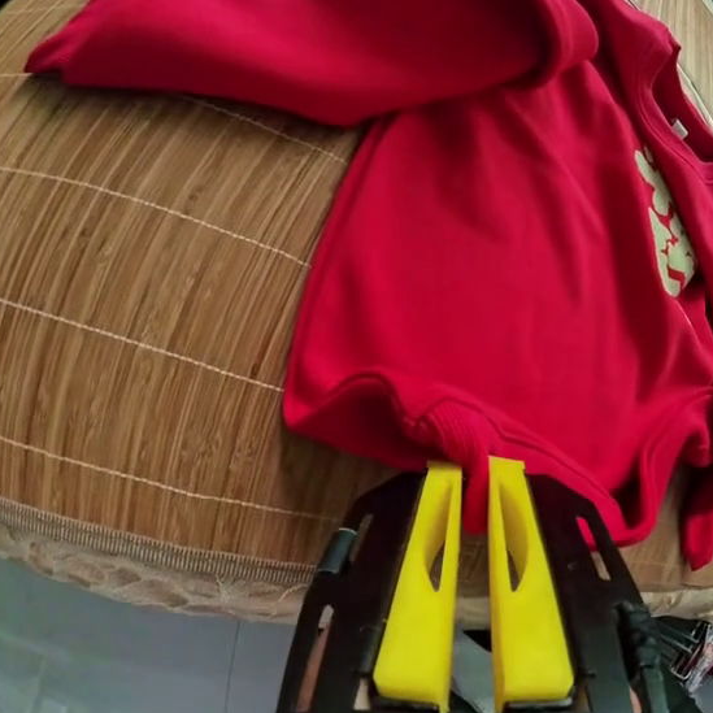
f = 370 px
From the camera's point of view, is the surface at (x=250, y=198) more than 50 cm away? No
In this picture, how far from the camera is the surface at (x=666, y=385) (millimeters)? I'd say 282 mm.
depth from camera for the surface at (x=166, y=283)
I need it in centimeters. Estimated at 18.6 cm.
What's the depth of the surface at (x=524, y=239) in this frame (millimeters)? Depth: 244 mm.
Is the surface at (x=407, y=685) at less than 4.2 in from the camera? Yes
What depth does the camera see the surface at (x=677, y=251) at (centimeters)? About 29.5 cm.
